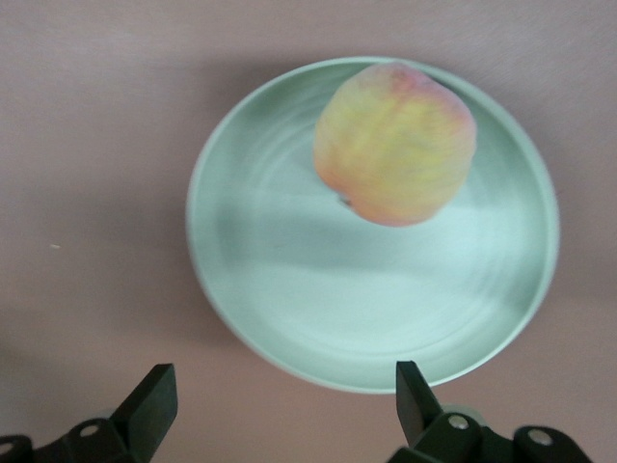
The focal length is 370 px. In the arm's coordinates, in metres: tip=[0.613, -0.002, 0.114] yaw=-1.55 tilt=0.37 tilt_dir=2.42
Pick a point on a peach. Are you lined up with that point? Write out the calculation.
Peach: at (395, 143)
Spot straight below the gripper: (334, 259)
Offset right in the image ~ 0.039 m
Offset up in the image ~ 0.089 m
Image right, in the arm's axes = (cos(yaw), sin(yaw)) = (cos(-1.55), sin(-1.55)) = (0.021, -1.000)
Image up, in the arm's axes = (-sin(yaw), cos(yaw)) = (1.000, 0.021)
Move = offset right * image right + offset up * image up = 0.039 * (0.021, -1.000) + 0.089 * (1.000, 0.021) = (0.090, -0.037) m
New position = tip + move = (0.613, -0.002) + (0.090, -0.037) = (0.703, -0.039) m
Distance to move = sqrt(0.090**2 + (-0.037)**2) = 0.097 m
Lined up (within 0.02 m)? 0.097 >= 0.02, so no
